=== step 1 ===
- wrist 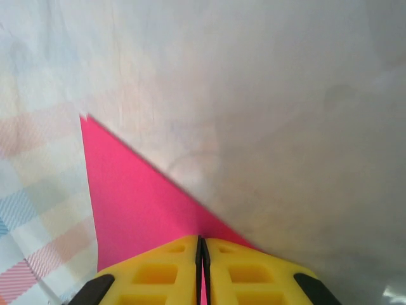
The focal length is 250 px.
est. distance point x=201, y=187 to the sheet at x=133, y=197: 44 millimetres
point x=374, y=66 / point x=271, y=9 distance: 21 millimetres
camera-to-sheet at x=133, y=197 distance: 111 millimetres
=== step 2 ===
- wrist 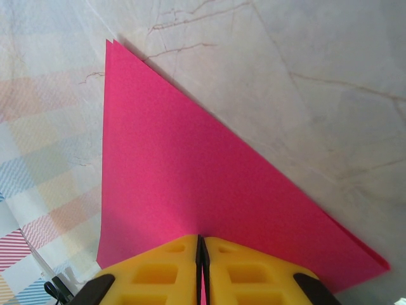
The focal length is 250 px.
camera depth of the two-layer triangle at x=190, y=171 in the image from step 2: 80 millimetres
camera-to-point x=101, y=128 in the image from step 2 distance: 110 millimetres
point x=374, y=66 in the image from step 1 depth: 42 millimetres
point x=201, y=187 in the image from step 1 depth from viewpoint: 80 millimetres
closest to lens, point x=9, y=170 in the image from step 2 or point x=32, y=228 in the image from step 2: Point x=9, y=170 in the image from step 2
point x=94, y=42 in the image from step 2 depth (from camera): 87 millimetres
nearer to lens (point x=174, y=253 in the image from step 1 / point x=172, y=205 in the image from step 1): Point x=174, y=253 in the image from step 1
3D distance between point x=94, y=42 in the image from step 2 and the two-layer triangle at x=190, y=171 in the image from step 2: 57 millimetres
